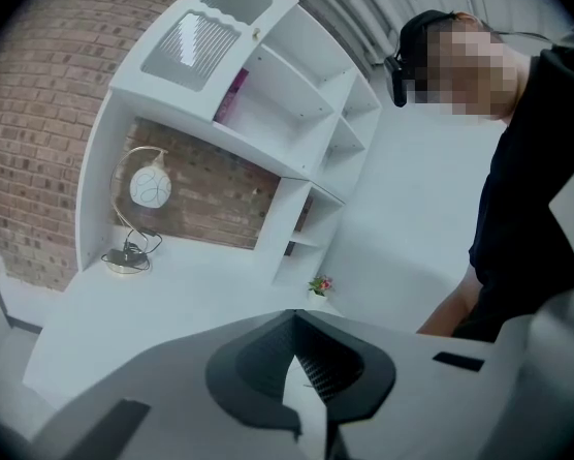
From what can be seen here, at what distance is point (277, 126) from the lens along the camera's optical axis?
679 mm

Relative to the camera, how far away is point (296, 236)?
0.760 m

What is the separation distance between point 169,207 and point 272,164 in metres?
0.499

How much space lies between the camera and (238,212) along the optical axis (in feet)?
2.684

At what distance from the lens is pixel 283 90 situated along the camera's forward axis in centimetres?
52.7

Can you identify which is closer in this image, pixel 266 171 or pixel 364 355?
pixel 364 355

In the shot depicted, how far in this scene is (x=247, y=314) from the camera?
480 millimetres

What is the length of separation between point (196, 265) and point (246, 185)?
459mm

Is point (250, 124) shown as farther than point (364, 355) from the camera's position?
Yes

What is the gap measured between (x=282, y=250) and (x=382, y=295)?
0.587 m

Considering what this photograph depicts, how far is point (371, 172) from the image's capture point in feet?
2.917

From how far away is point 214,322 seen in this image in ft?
1.296

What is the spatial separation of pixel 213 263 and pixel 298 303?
1.474 ft

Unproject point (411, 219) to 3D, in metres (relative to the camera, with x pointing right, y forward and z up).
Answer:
(0.642, 0.674, 0.054)

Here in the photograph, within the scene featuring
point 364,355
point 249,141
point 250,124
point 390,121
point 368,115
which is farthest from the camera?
point 390,121

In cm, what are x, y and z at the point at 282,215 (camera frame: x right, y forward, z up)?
(-2.2, 71.2, 6.7)

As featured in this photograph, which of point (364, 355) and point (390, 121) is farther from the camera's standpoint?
point (390, 121)

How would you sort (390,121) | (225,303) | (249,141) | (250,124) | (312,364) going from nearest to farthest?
(312,364) < (249,141) < (225,303) < (250,124) < (390,121)

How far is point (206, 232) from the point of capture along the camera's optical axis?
29.72 inches

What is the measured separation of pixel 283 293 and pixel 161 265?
534 mm

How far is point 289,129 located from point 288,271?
799mm

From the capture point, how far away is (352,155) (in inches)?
31.20

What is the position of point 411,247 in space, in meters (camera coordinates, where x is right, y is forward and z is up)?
(0.624, 0.653, -0.088)
